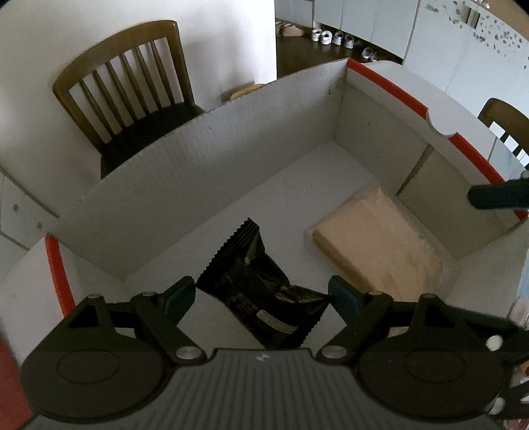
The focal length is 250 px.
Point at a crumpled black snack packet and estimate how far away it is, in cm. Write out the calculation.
Position in the image: (251, 284)
Endpoints: (219, 249), (311, 330)
Span in pixels = √((311 - 219)² + (330 - 249)²) = 123 px
True span ≈ 6.9 cm
Depth = focal length × true span / span in pixels = 250 × 6.9 / 123 = 14.0 cm
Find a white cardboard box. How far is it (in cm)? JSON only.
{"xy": [198, 172], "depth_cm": 17.4}
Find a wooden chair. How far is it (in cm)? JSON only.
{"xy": [136, 89], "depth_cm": 71.4}
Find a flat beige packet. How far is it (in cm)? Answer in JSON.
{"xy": [373, 244], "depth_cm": 18.5}
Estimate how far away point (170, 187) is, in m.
0.17
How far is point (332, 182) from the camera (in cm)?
24.4
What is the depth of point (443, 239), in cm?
20.3
